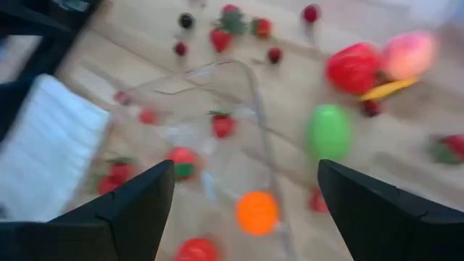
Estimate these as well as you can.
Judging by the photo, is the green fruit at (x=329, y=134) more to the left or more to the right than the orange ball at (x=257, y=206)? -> Right
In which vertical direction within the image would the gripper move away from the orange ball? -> Up
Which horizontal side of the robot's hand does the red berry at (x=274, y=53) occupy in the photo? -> Right
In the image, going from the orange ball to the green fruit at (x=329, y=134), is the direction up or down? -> Up
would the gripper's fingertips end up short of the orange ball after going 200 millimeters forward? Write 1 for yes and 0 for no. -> 0
